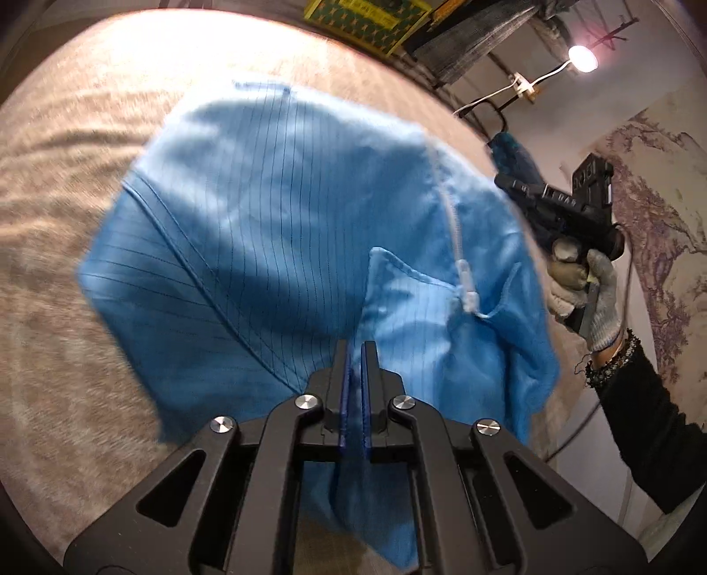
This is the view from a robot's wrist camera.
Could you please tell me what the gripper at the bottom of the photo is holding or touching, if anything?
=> It doesn't appear to be gripping anything, though its tips are over the blue striped fabric and may be touching it.
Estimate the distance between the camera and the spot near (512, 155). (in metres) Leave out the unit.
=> 0.522
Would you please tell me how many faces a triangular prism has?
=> A triangular prism has five faces: two triangles and three quadrilaterals.
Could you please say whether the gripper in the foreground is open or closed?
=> It is nearly closed, with only a narrow gap between its two fingertips.
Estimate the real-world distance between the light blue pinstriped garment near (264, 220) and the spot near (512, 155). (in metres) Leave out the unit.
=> 0.639
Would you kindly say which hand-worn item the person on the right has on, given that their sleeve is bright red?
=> The person is wearing a light-coloured glove, but their sleeve is actually black rather than bright red.
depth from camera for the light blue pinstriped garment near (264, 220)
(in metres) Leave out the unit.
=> 0.123
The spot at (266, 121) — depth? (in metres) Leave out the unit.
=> 0.135
